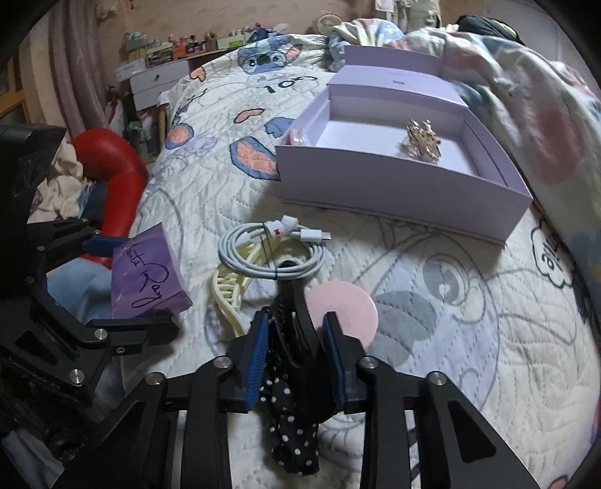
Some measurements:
[request] Pixel (219, 266) from pixel (159, 263), distance? In millimeters, please. Tell me briefly.
[reply] roughly 42mm
[request] need distance pixel (429, 339) to pixel (197, 176)
In millimeters, please. Tell me briefly.
[reply] Just about 278mm.
[request] Is pixel (111, 169) at less than 400mm from the camera?
[reply] nope
[request] From the camera, how far is pixel (219, 266)? In millimeters, please. Tell me briefly.
[reply] Close to 151mm.
[request] distance from pixel (111, 169) to pixel (172, 234)? In millimeters, please. Answer in a sentence.
[reply] They're about 721mm apart.
[request] Tell me the distance from the camera to pixel (429, 339). In millimeters, please. Tell me briefly.
[reply] About 128mm.
[request] Please report the distance between the lens and pixel (172, 234). In millimeters, please. Tell me briefly.
[reply] Looks like 192mm.
[request] Pixel (197, 176) — depth? In millimeters, please. Tell me briefly.
[reply] Maybe 243mm.
